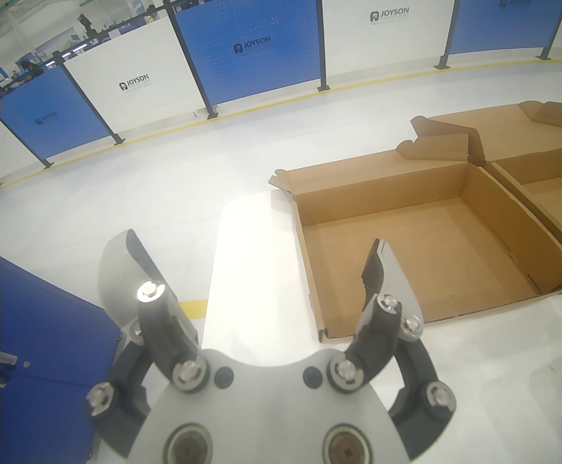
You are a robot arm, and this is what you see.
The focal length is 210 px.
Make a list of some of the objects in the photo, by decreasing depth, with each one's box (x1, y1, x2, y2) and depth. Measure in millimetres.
black barrier post: [316, 0, 330, 92]; 2562 mm
black barrier post: [434, 0, 461, 69]; 2422 mm
white barrier panel: [65, 18, 204, 132]; 2360 mm
blue barrier panel: [177, 0, 320, 105]; 2207 mm
white barrier panel: [323, 0, 454, 76]; 2135 mm
black barrier post: [163, 0, 218, 119]; 1902 mm
open cardboard box: [270, 134, 562, 338]; 318 mm

